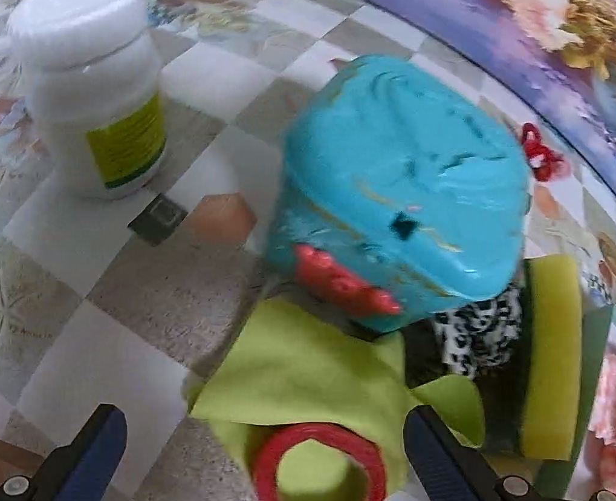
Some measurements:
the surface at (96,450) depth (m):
0.073
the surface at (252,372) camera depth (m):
0.139
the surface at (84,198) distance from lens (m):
0.163
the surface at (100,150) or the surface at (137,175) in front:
surface at (100,150)
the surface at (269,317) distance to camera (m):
0.151
